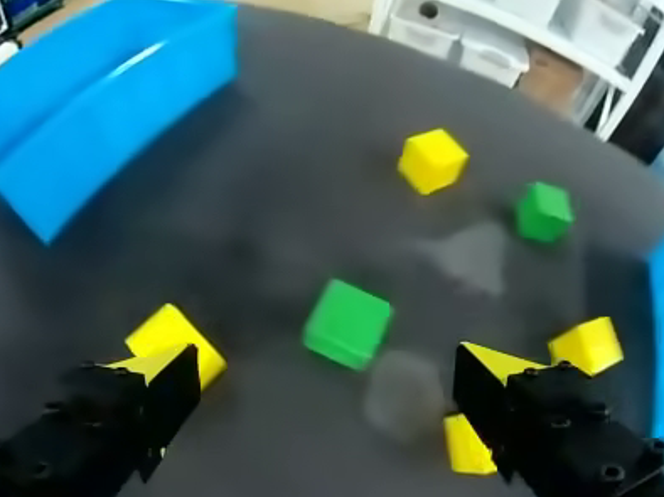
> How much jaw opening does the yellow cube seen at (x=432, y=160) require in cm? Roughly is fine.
From the image, the width of the yellow cube seen at (x=432, y=160) is estimated at 4 centimeters.
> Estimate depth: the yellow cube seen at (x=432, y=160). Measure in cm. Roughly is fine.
The z-distance from the camera to the yellow cube seen at (x=432, y=160) is 22 centimeters.
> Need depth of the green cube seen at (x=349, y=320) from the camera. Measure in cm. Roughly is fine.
The z-distance from the camera to the green cube seen at (x=349, y=320) is 15 centimeters.
